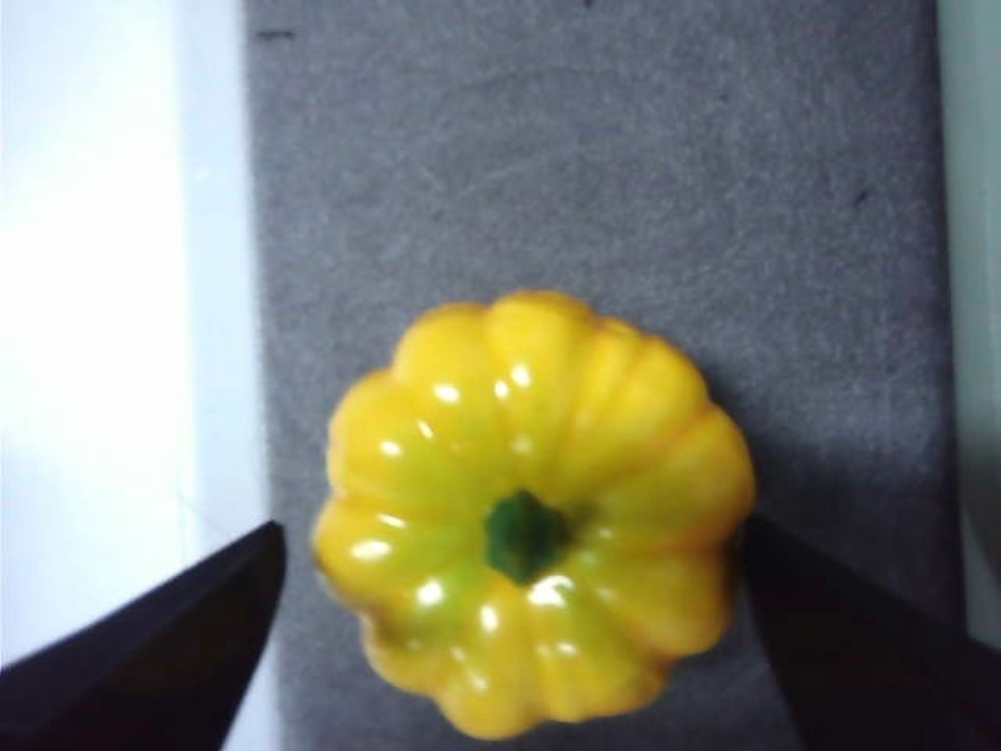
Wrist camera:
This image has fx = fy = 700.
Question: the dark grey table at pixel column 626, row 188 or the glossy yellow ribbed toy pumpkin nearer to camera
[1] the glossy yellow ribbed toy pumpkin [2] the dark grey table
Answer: [1]

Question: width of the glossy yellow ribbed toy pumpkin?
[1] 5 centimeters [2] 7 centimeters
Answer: [2]

